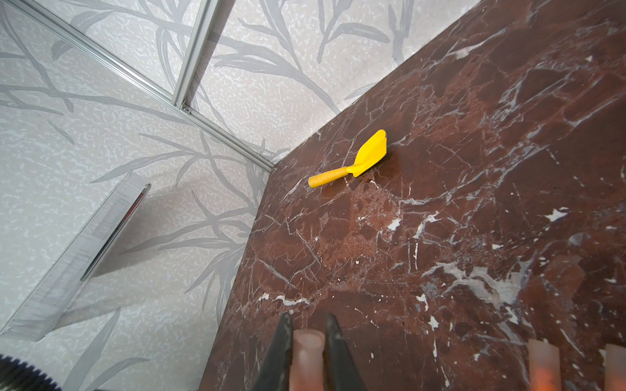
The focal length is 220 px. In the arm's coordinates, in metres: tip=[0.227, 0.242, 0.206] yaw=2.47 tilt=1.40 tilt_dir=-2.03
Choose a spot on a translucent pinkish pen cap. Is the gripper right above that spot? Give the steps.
Translucent pinkish pen cap: at (307, 354)
Spot straight below the gripper: (311, 325)
Error right in the picture ≈ -0.003 m
Error up in the picture ≈ -0.010 m
Picture right, in the arm's axes = (cos(yaw), sin(yaw)) = (cos(2.47), sin(2.47)) = (-0.783, 0.622)
Picture up, in the arm's axes = (-sin(yaw), cos(yaw)) = (-0.622, -0.783)
Move = error right × picture right + error up × picture up = -0.003 × (-0.783, 0.622) + (-0.010) × (-0.622, -0.783) = (0.009, 0.006) m
New position = tip + move = (0.227, 0.242) + (0.009, 0.006) = (0.236, 0.248) m
Distance to move = √(0.009² + 0.006²) = 0.011 m
Lined up (within 0.02 m)? 0.011 < 0.02, so yes
